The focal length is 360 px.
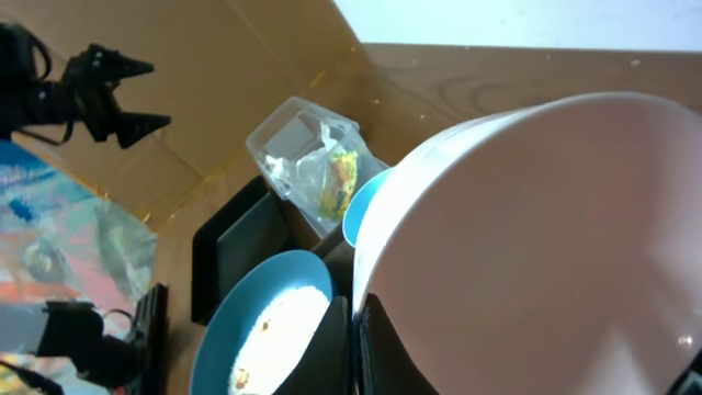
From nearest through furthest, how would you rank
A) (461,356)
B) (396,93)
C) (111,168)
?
(461,356)
(396,93)
(111,168)

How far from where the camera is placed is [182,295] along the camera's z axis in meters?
0.663

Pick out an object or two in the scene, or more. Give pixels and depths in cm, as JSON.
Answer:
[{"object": "pink bowl", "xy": [548, 241], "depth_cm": 13.9}]

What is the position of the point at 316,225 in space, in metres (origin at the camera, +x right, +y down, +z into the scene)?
(-0.046, 0.044, 0.525)

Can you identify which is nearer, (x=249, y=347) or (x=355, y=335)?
(x=355, y=335)

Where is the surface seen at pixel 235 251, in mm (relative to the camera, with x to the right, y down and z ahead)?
(-204, 102, 646)

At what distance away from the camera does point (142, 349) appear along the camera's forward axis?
55.5 cm

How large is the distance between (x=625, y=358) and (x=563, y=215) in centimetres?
6.5

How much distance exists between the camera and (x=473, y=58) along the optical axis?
1.940 feet

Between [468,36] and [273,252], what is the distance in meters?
0.496

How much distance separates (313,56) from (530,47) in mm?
648

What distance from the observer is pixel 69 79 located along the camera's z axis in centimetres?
44.3

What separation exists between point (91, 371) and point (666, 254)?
0.627 metres

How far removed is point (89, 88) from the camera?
0.454 m

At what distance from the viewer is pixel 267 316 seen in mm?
455

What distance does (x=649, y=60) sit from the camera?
1.222 feet

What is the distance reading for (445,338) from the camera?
140 millimetres

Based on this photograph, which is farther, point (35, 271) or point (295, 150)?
point (35, 271)
